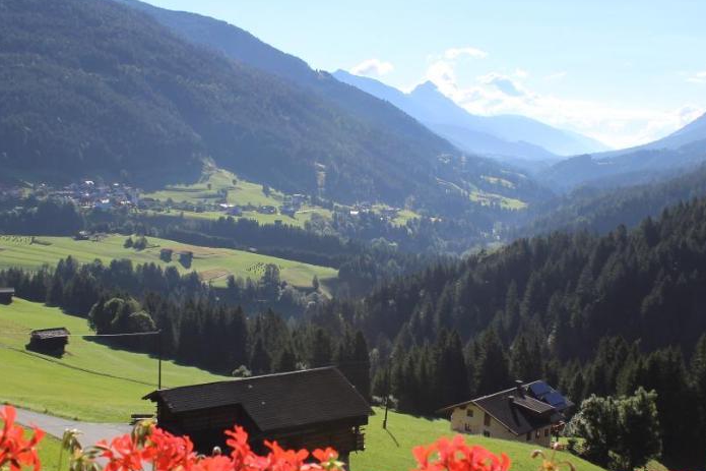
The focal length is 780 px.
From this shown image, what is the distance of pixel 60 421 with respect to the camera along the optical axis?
3703 centimetres

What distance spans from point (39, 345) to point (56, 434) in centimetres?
4113

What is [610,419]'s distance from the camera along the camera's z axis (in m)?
49.0

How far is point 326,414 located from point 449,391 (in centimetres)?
4044

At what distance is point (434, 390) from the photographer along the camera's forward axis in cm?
7080

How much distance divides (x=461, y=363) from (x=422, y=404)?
5.63 meters

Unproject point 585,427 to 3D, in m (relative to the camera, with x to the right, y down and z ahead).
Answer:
(14.68, 12.19, 49.77)

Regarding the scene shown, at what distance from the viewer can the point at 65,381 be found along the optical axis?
57193mm

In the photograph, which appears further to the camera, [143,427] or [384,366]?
[384,366]

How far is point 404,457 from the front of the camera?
123 feet

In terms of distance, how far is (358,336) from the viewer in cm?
7655

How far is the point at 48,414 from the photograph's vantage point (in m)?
39.5

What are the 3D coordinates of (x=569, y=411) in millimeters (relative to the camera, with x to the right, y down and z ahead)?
(19232, 15723, 70084)

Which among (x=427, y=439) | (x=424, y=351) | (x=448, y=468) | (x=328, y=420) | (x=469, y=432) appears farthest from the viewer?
(x=424, y=351)

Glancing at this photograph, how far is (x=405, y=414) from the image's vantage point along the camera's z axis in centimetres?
6832

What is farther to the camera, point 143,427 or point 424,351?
point 424,351

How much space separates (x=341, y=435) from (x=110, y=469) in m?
31.7

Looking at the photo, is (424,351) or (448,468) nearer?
(448,468)

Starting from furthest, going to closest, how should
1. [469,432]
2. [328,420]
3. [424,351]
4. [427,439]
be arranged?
[424,351] → [469,432] → [427,439] → [328,420]

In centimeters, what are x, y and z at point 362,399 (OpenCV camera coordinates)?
(39, 718, 3422)

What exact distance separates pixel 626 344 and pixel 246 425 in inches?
2093

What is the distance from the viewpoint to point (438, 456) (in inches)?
116

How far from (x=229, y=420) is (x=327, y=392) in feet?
14.6
